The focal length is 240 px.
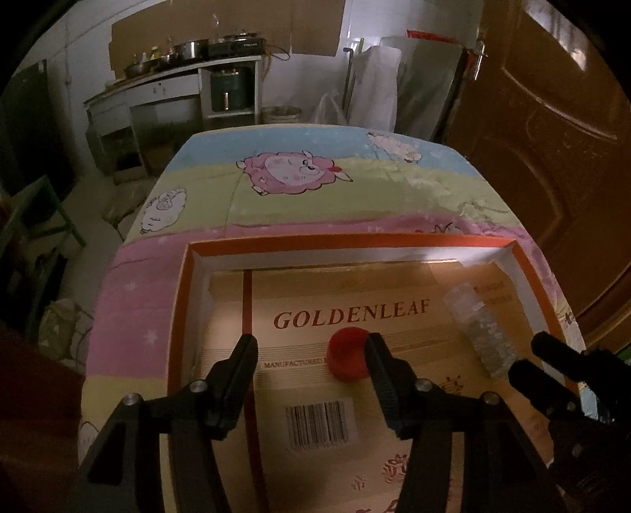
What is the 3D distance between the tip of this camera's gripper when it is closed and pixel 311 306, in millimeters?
33

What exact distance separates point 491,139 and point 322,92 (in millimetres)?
1369

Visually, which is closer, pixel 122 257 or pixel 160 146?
pixel 122 257

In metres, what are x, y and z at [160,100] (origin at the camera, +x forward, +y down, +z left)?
(0.935, -1.046, 0.906)

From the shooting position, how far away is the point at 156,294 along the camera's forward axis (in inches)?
6.08

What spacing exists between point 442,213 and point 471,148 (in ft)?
2.35

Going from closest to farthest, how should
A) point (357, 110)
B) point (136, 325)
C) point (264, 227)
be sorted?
point (136, 325)
point (264, 227)
point (357, 110)

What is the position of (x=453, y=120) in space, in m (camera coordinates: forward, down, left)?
(0.741, -0.656, -0.596)

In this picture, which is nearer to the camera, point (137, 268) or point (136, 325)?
point (136, 325)

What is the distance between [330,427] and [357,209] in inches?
7.51

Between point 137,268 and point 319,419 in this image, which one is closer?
point 319,419

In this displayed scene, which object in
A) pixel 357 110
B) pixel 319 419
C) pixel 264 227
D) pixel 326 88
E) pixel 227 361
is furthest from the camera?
pixel 326 88

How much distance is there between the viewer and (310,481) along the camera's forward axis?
9.5cm

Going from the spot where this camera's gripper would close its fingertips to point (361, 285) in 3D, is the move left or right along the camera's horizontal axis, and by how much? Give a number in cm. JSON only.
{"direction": "right", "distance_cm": 3.6}

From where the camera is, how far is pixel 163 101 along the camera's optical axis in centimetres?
109.2

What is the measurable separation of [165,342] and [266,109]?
1.83m

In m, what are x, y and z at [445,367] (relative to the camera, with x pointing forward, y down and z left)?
(0.138, 0.062, -0.090)

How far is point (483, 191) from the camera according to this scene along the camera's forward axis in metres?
0.31

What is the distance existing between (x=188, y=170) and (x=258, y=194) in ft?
0.39

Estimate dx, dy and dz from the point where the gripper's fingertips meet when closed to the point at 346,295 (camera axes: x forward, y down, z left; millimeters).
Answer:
(37, -21, -23)

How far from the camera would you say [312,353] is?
0.457 feet

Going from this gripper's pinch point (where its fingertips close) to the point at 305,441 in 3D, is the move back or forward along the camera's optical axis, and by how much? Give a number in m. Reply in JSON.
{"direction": "back", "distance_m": 0.022}

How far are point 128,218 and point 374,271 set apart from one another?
144.4cm

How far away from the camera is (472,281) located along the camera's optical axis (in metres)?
0.18

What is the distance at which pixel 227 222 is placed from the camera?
20.5 centimetres

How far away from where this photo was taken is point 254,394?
4.74 inches

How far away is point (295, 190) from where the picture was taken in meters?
0.24
